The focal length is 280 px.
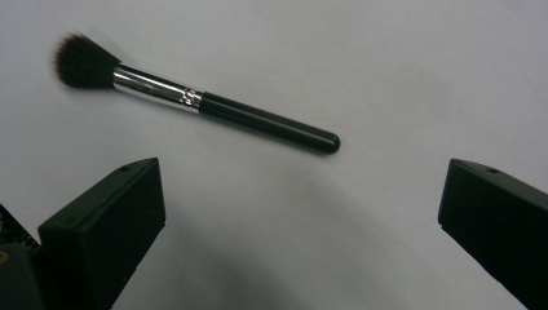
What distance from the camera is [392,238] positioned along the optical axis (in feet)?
0.487

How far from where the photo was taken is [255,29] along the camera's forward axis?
0.159m

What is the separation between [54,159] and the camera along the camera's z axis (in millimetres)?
147

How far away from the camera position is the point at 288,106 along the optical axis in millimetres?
154

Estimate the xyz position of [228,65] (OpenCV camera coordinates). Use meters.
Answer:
(-0.025, -0.050, 0.156)

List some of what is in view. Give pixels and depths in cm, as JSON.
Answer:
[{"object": "makeup brush", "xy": [193, 100], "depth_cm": 14.1}]

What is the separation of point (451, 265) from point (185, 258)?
5.51 inches

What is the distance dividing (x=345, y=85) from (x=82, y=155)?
14.7 cm

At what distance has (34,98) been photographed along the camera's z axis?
5.91 inches

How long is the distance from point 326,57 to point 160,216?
12.1 centimetres

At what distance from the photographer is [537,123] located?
0.159m

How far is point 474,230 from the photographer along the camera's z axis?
0.079m

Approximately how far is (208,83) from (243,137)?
36mm

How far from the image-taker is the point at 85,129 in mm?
149

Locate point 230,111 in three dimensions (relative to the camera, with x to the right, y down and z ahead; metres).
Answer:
(-0.022, -0.022, 0.141)
